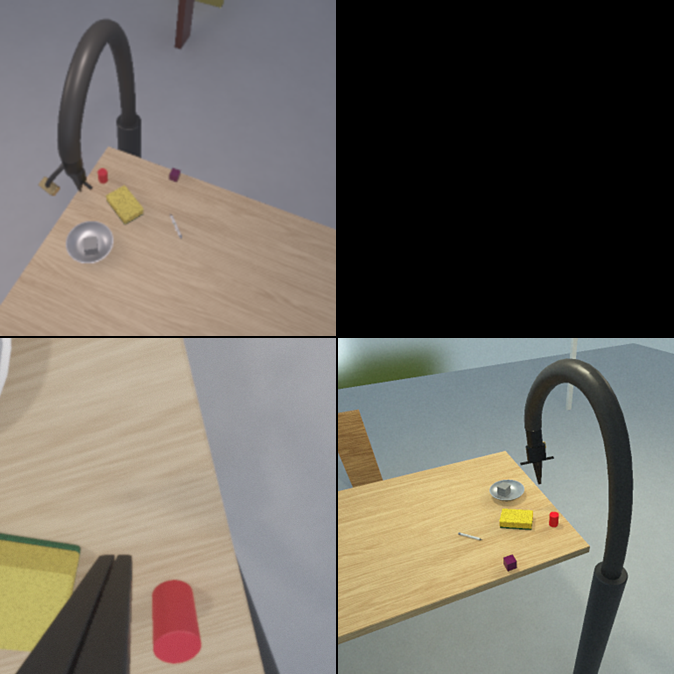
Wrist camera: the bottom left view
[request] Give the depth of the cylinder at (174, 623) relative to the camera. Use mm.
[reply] 213 mm
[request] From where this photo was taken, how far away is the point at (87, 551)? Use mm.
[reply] 227 mm
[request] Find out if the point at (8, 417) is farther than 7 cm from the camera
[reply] yes
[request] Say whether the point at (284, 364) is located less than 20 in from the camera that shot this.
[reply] no
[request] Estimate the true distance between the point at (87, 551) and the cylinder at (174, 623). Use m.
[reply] 0.074 m
